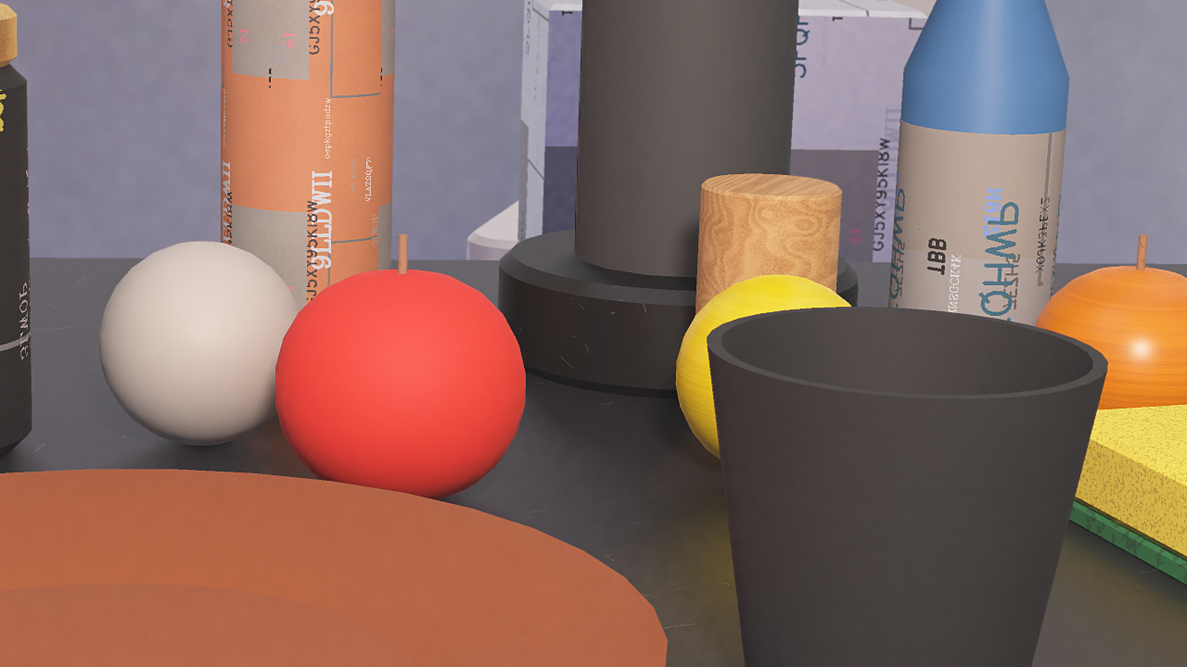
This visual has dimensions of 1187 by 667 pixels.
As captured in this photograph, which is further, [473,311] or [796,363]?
[473,311]

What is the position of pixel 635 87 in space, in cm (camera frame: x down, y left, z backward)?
(-7.8, -1.3, -78.4)

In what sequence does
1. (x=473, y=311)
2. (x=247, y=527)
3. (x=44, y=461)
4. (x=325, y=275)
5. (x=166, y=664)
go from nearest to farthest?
(x=166, y=664) → (x=247, y=527) → (x=473, y=311) → (x=44, y=461) → (x=325, y=275)

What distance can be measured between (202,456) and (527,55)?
3.893 ft

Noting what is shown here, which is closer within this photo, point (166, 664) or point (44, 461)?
point (166, 664)

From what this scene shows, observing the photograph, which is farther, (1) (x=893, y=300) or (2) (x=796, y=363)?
(1) (x=893, y=300)

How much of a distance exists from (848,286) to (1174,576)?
21.1cm

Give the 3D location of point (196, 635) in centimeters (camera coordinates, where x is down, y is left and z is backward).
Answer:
(6.6, 8.7, -54.3)

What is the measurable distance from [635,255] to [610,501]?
0.477ft

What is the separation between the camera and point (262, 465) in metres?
0.690

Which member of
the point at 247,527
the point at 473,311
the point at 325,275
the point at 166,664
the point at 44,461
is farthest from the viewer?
the point at 325,275

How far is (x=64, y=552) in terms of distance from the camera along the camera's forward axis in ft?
1.913

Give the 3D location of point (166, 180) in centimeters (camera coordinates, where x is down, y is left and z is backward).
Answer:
(-21.4, 59.5, -345.5)

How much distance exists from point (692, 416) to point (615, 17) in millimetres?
160

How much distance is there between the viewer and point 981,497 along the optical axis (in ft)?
1.589

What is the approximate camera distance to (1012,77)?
733 mm

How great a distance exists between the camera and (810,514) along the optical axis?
0.491 meters

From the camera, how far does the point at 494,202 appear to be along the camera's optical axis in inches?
132.50

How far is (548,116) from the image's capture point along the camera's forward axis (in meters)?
1.754

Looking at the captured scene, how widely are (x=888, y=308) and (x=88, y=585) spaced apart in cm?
19.5

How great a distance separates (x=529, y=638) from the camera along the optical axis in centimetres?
52.7

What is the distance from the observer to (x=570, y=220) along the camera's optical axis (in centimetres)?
177.4

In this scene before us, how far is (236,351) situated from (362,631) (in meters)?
0.151
